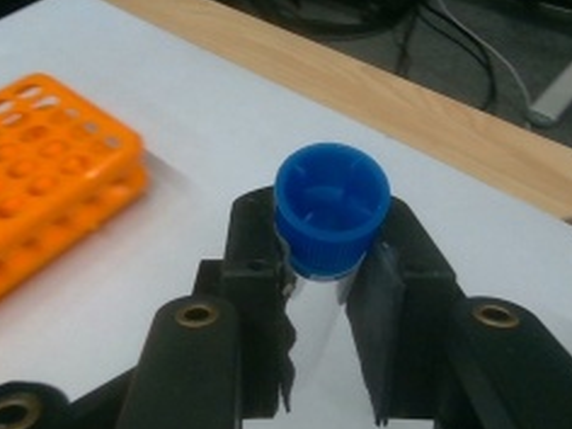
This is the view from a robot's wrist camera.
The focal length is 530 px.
So which is further, the spot at pixel (25, 18) or the spot at pixel (3, 197)?
1) the spot at pixel (3, 197) 2) the spot at pixel (25, 18)

2

What's the range from the camera to the spot at pixel (90, 66)?
1) 235 mm 2) 460 mm 3) 61 mm 4) 120 mm

2

Which of these two is further from the camera: the spot at pixel (534, 277), the spot at pixel (241, 209)?
1) the spot at pixel (534, 277) 2) the spot at pixel (241, 209)

1

Depth comparison between the spot at pixel (473, 27) and the spot at pixel (512, 284): which is farther?
1) the spot at pixel (512, 284) 2) the spot at pixel (473, 27)

2

Tell me how far it is between the spot at pixel (3, 197) and the spot at pixel (534, 277).
1) 310 mm 2) 2196 mm 3) 1143 mm 4) 595 mm

1

